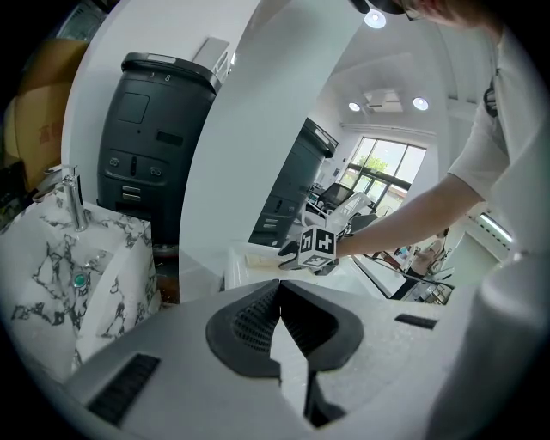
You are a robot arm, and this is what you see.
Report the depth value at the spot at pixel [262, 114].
The camera is 24.7 centimeters from the spot at pixel [262, 114].
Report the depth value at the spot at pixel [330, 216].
The camera is 107.4 centimeters from the spot at pixel [330, 216].
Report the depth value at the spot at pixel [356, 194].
The camera is 94.5 centimeters from the spot at pixel [356, 194].
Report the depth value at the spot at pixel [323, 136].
The camera is 58.0 centimeters from the spot at pixel [323, 136].
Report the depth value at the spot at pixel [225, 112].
The camera is 22.1 centimeters from the spot at pixel [225, 112].
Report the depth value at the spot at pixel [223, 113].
The camera is 22.1 centimeters from the spot at pixel [223, 113].
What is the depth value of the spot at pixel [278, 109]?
25.0 centimeters, roughly.
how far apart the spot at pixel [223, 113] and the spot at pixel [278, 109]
The distance is about 12.7 centimeters.
